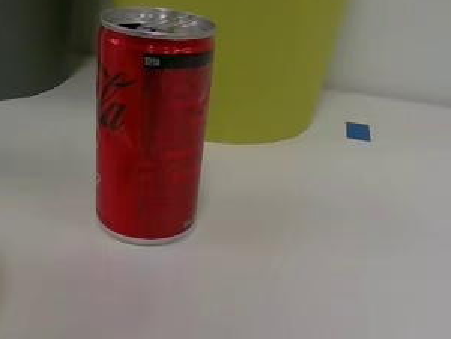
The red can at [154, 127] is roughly 5.1 cm across.
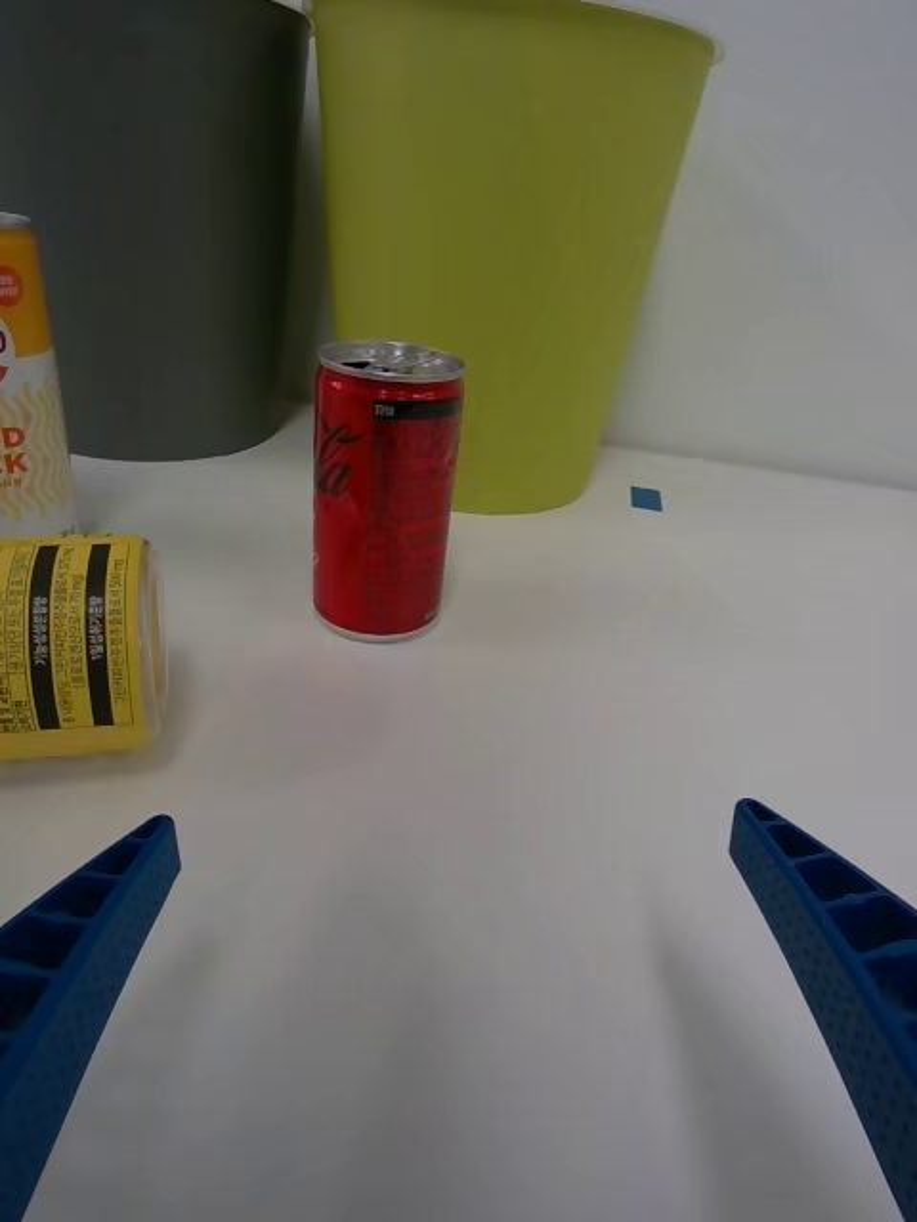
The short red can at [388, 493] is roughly 5.1 cm across.
